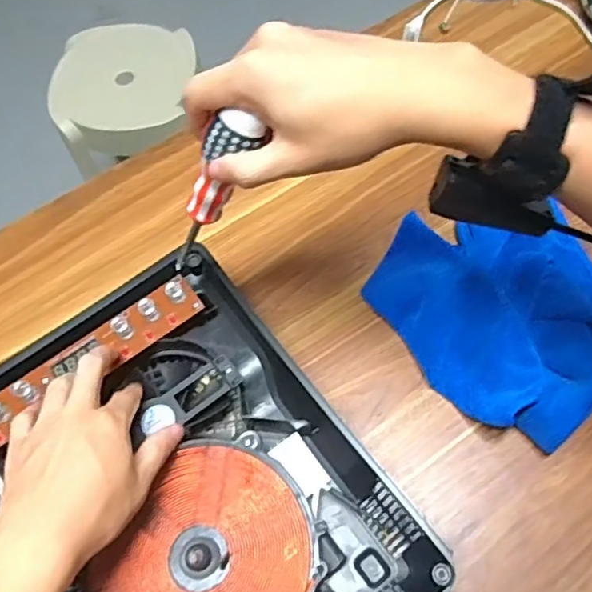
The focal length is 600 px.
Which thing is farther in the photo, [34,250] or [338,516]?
[34,250]

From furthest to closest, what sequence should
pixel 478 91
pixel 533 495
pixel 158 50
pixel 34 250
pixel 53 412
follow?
pixel 158 50
pixel 34 250
pixel 533 495
pixel 53 412
pixel 478 91

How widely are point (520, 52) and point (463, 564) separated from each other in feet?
1.84

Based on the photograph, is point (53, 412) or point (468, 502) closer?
point (53, 412)

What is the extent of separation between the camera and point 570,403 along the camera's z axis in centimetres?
45.7

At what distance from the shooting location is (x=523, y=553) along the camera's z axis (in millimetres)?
444

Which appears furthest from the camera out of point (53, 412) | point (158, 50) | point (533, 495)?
point (158, 50)

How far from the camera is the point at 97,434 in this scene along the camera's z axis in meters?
0.39

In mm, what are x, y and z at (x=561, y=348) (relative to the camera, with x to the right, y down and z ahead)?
(211, 42, 466)

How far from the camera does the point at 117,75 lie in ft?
3.69

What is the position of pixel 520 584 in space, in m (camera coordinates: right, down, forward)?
(0.168, 0.215, 0.436)

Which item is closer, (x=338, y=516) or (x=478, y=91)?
(x=478, y=91)

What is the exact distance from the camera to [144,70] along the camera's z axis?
1.14 m

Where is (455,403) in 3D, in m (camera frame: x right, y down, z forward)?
(0.133, 0.089, 0.490)

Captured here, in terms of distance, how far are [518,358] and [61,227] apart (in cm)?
47.2

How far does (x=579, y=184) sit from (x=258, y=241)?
0.34m

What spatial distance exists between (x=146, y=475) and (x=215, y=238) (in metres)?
0.25

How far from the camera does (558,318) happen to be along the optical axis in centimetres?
47.1

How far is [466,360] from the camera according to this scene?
0.48 m

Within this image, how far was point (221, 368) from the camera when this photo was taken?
0.48 meters

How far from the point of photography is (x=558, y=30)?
680 millimetres

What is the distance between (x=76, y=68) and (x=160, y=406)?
2.750 feet

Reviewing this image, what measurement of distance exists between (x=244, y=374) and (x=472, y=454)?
0.20 m
